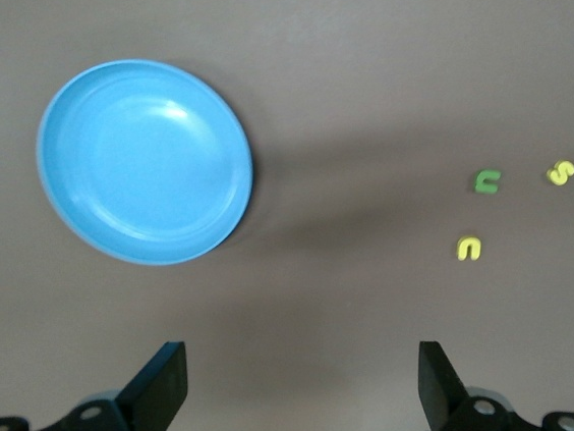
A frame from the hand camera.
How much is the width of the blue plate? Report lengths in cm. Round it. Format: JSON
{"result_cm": 20}
